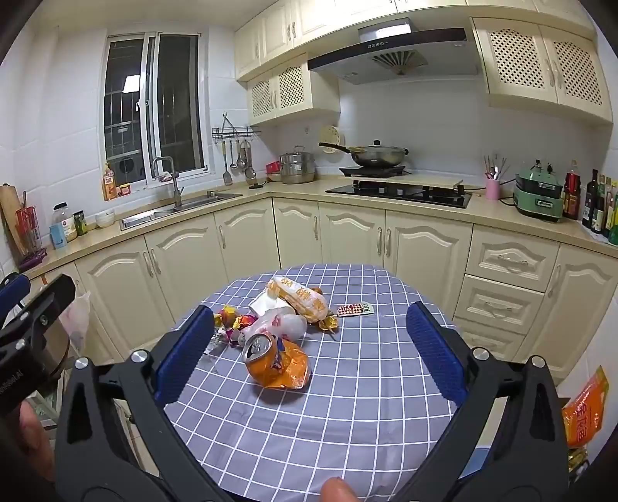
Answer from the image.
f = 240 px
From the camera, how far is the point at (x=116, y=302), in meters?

approximately 0.905m

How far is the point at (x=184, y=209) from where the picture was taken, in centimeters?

approximately 128.0cm

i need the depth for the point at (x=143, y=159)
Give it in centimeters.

approximately 141.6cm

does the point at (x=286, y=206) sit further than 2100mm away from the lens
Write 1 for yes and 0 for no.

0

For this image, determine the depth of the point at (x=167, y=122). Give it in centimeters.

approximately 147.8cm

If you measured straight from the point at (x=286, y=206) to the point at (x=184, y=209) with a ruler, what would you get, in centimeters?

approximately 63.9cm

